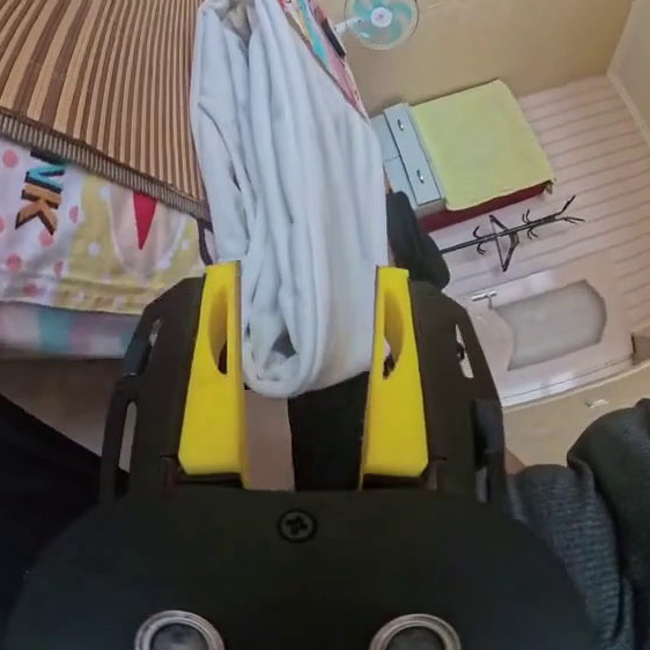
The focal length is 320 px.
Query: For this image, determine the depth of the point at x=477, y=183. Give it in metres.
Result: approx. 2.25 m
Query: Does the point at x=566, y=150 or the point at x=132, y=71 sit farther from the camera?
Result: the point at x=566, y=150
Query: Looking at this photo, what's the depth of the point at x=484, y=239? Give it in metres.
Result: approx. 2.46 m
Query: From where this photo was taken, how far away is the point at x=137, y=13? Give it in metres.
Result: approx. 0.20 m
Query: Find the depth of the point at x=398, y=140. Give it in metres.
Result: approx. 2.35 m
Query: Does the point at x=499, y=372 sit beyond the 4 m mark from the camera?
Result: no
